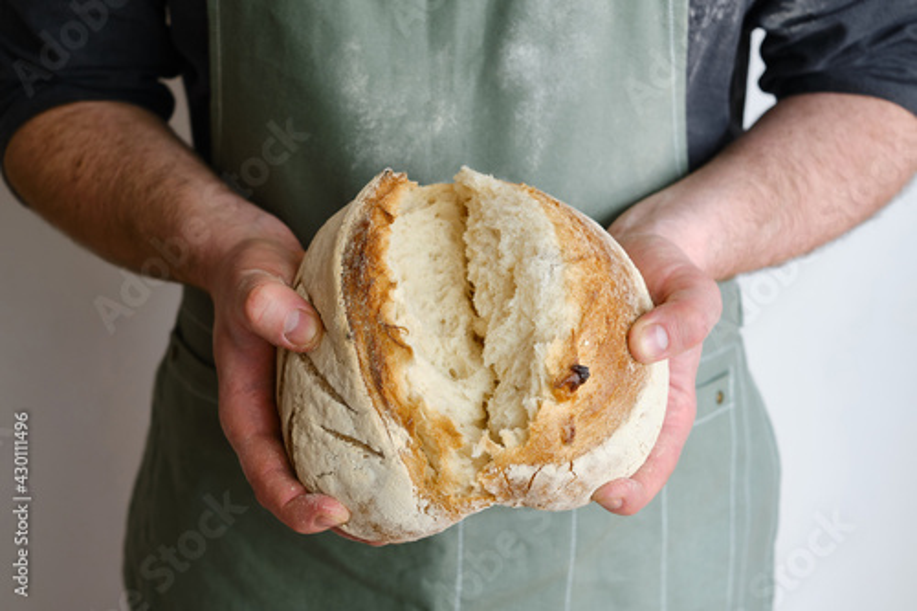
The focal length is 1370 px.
Prompt: I'm checking: the round loaf of bread further than 63 centimeters from the camera?
Response: Yes.

Prompt: Please tell me the depth of pixel (851,111) as seen from the camera. In centimetres, please.
Response: 97.4 centimeters.

Prompt: What's the distance from my viewpoint to pixel (452,206), in centimetres?
Response: 83.3 centimeters.

